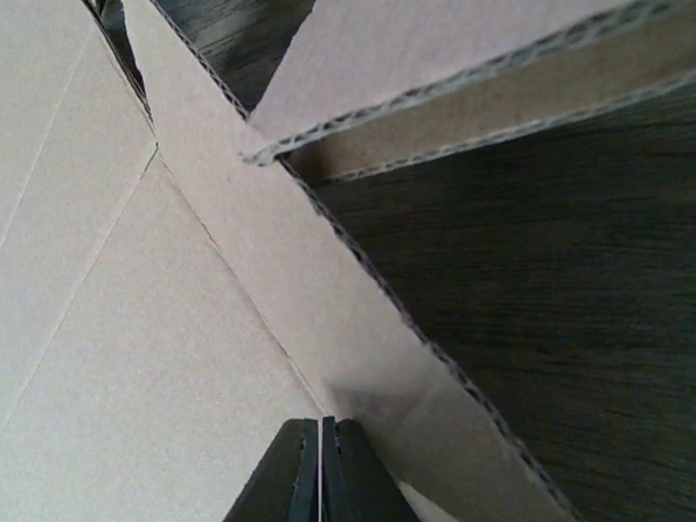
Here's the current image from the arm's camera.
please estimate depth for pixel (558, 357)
Approx. 0.085 m.
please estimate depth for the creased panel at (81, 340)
Approx. 0.166 m.
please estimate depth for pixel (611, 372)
Approx. 0.081 m.
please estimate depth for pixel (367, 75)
Approx. 0.062 m.
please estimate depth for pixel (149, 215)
Approx. 0.141 m.
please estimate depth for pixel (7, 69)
Approx. 0.197 m.
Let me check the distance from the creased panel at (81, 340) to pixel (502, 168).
Approx. 0.141 m.
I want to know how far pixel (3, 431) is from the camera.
Approx. 0.207 m.
